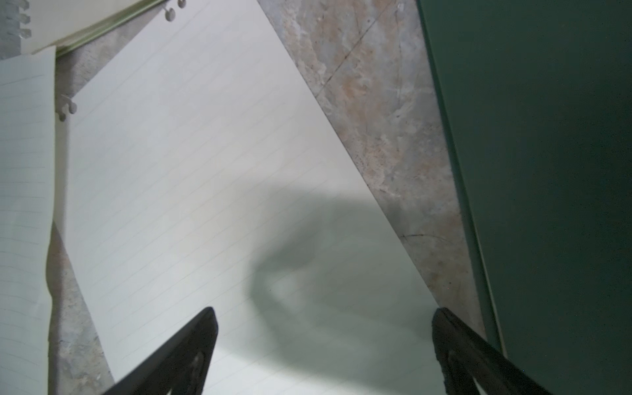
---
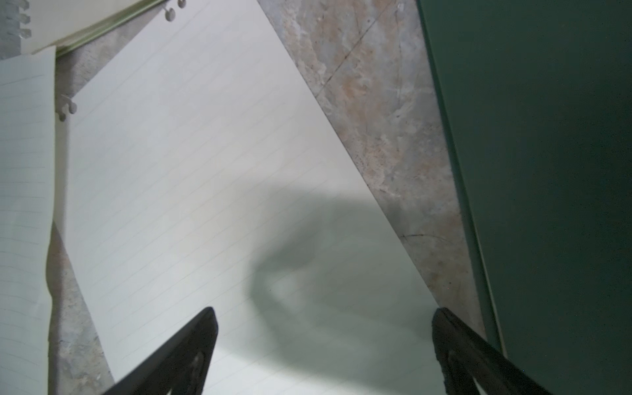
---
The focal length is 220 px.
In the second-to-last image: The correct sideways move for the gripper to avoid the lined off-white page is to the right.
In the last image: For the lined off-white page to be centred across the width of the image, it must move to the right.
